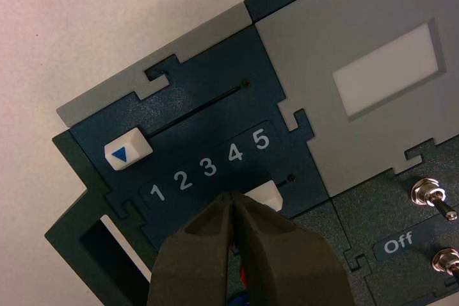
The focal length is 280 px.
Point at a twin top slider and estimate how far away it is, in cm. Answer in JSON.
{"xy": [128, 152], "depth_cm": 12.1}
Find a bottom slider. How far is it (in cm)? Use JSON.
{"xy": [265, 194], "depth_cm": 14.1}
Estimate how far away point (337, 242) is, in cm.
16.0
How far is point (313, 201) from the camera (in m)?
0.151
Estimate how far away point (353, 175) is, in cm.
14.8
